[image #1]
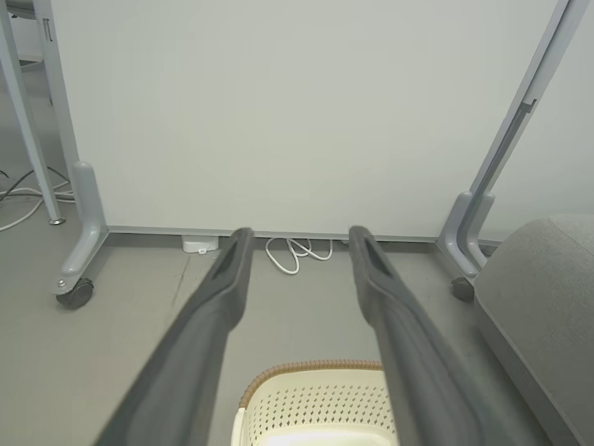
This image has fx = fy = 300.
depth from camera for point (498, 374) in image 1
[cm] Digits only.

63.0

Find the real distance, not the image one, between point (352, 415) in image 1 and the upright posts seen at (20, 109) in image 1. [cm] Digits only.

96.2

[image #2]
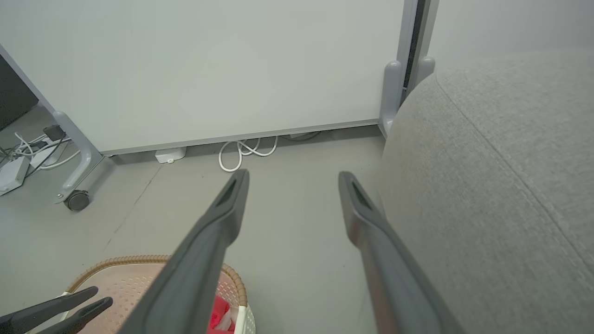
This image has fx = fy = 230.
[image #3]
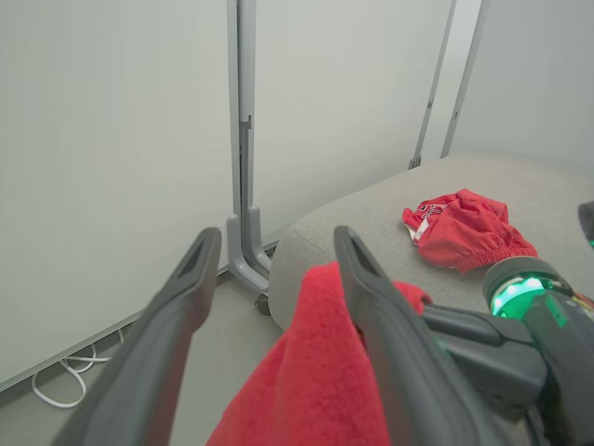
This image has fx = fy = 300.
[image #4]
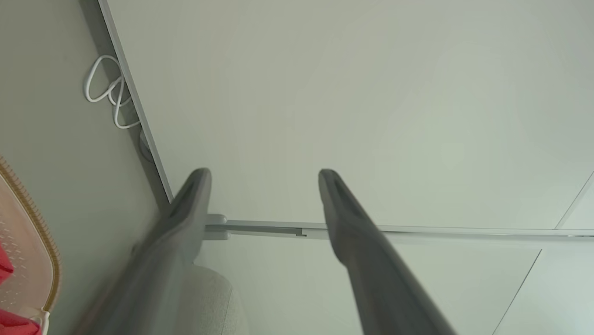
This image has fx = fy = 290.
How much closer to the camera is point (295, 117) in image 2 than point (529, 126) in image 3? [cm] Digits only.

52.3

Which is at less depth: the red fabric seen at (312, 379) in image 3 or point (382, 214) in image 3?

red fabric seen at (312, 379) in image 3

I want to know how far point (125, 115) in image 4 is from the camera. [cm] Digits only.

76.0

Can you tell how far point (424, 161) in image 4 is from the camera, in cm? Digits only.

78.1

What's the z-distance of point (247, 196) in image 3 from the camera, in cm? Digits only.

85.2

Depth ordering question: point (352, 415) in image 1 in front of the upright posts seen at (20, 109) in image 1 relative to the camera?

Yes.

